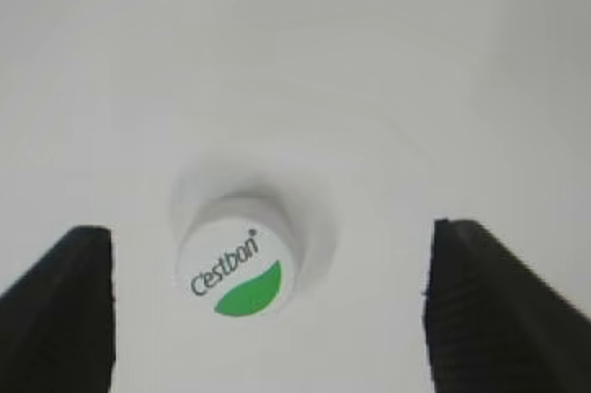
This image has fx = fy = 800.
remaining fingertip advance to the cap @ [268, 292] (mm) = 64
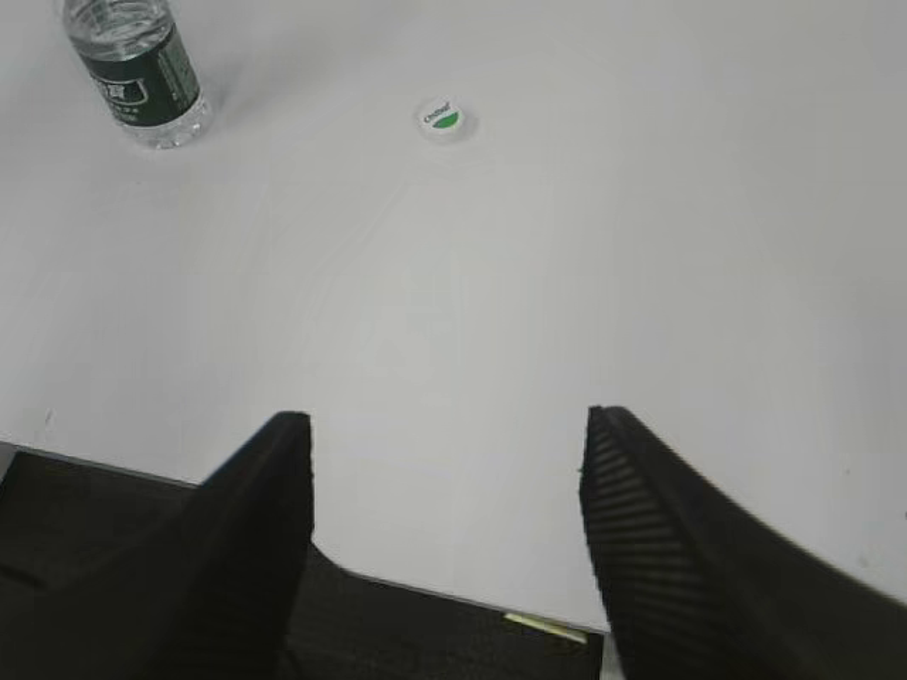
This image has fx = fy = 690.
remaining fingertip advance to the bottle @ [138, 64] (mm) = 328
